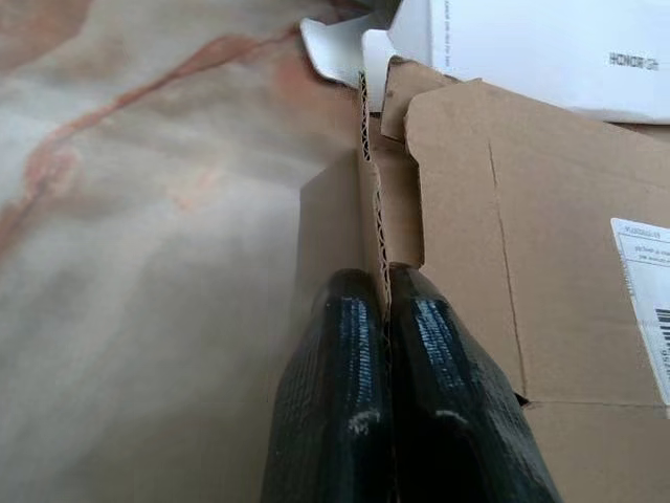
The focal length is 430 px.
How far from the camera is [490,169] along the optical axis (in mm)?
138

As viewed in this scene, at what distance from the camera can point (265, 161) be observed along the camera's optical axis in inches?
5.04

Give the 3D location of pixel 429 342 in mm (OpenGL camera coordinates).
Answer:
(14, -14, -66)

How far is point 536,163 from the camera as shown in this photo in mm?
146

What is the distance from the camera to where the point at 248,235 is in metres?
0.115

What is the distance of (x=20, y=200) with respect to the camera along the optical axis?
100 millimetres

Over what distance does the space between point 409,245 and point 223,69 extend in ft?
0.278

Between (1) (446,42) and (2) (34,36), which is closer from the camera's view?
(2) (34,36)

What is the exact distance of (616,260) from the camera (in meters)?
0.138

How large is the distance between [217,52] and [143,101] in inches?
1.32

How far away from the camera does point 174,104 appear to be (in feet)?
0.420

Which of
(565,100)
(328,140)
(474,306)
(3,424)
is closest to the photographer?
(3,424)

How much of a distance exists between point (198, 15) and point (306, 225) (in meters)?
0.091

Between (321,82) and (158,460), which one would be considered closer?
(158,460)

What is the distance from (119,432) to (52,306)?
3.1 cm

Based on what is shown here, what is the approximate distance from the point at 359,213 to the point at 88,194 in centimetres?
7.1

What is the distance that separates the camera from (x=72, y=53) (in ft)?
0.409

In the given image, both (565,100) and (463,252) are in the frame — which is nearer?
(463,252)

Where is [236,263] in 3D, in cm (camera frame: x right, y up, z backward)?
(-2.7, -0.4, -11.0)

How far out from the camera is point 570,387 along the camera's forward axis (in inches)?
4.37

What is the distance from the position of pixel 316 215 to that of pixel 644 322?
4.17 inches

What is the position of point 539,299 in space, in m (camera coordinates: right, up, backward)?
(0.058, -0.014, -0.121)

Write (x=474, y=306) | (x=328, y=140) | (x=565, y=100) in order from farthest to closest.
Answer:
(x=565, y=100) → (x=328, y=140) → (x=474, y=306)
